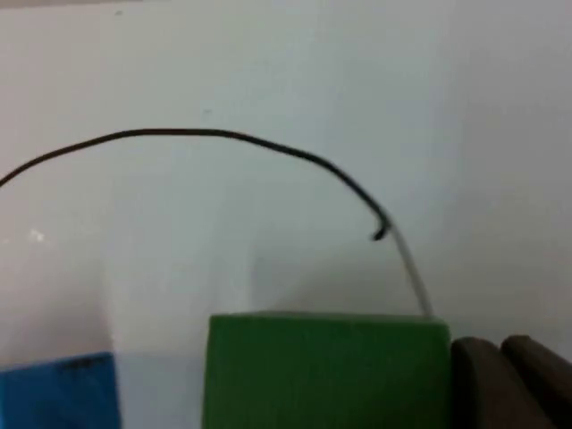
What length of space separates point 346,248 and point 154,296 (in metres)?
0.061

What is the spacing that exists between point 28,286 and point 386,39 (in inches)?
5.41

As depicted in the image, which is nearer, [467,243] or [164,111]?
[467,243]

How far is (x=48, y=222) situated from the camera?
7.09 inches

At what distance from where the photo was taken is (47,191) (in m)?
0.182

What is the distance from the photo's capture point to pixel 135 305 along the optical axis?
0.557 feet

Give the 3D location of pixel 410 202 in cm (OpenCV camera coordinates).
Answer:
(3.6, -0.8, 15.7)

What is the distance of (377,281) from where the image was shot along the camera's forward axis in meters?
0.156

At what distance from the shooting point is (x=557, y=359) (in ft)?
0.349

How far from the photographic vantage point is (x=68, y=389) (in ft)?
0.479

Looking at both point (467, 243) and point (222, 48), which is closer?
point (467, 243)

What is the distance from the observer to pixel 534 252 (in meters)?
0.148

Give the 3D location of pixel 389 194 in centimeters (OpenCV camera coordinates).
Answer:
(3.0, -1.0, 15.9)

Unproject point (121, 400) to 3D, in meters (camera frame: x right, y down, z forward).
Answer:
(-0.049, 0.052, 0.166)

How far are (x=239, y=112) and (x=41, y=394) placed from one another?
0.098 meters

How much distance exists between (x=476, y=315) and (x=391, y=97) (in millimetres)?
68

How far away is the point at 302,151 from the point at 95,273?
0.251 feet

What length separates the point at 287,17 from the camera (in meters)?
0.174

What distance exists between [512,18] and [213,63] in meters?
0.091

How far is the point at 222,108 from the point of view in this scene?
0.174 metres
